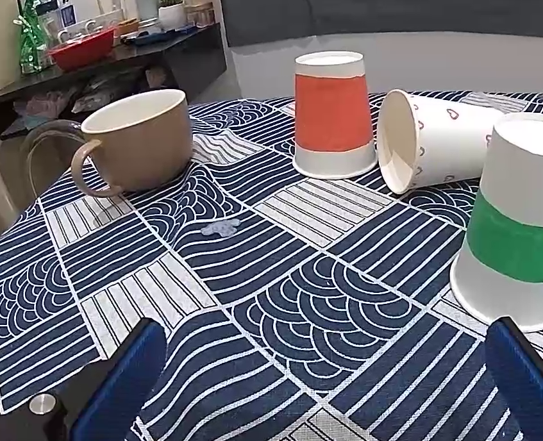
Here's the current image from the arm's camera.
Operator: the depth at the spot at 72,192, in m? Answer in JSON.
Robot: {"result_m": 0.367}
Operator: So how far away from us is the spot at 404,366 in this picture, in m? Answer in JSON.
Robot: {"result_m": 0.162}
Operator: For the spot at 279,290 and the spot at 335,212, whose distance to the camera is larger? Answer in JSON.
Robot: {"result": "spot at 335,212"}
Operator: Quick one: depth of the spot at 329,77, in m? Answer in JSON.
Robot: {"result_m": 0.275}
Operator: I'm trying to figure out if the spot at 125,138 or the spot at 41,203 is closer to the camera. Which? Answer in JSON.
Robot: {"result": "spot at 125,138"}
Operator: Any idea how far the spot at 404,366 is from the spot at 279,290, in m? Answer in JSON.
Robot: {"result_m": 0.082}
Operator: Estimate, in the real 3D scene, the distance from the spot at 41,203 to the spot at 72,192. Measure in m. Answer in JSON.
Robot: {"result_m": 0.037}
